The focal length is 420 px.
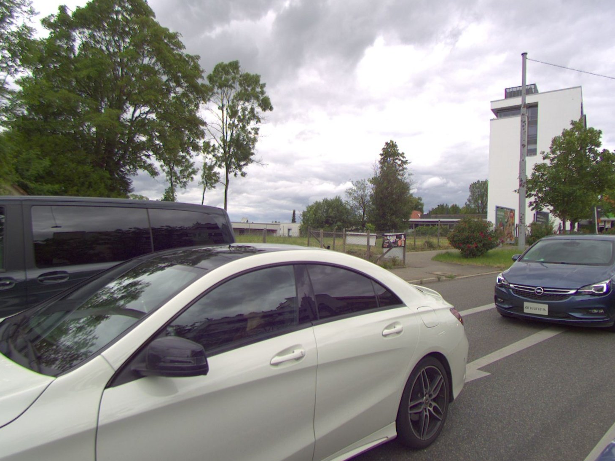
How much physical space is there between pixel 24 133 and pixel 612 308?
25.8 metres

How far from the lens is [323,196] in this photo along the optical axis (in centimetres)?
5778

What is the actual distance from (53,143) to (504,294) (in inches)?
902

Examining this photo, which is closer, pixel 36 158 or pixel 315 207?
pixel 36 158

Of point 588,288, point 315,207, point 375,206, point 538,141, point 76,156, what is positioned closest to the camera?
point 588,288

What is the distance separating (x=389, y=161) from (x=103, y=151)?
41711mm

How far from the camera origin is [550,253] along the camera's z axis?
8.63m

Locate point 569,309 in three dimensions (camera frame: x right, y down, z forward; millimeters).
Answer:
(3828, 1121, 6312)

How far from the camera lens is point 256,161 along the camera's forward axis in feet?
116

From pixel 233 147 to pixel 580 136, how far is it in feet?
80.5

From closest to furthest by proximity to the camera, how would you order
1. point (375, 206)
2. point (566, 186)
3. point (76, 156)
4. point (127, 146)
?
point (76, 156), point (127, 146), point (566, 186), point (375, 206)

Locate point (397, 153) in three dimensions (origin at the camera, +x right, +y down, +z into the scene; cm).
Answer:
(1378, -1146, 6562)

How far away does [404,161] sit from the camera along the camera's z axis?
226 ft

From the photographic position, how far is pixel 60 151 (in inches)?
868

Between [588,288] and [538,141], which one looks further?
[538,141]

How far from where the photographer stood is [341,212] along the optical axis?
57763 mm

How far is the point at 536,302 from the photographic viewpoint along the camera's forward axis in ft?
21.7

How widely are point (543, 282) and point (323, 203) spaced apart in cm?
5085

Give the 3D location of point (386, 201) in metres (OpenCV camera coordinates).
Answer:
(11.24, -4.09, 60.91)

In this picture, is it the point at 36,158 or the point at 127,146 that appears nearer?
the point at 36,158

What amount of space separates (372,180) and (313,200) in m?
14.7

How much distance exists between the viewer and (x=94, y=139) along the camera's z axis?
82.1 feet

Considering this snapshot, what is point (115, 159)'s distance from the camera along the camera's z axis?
25.8m
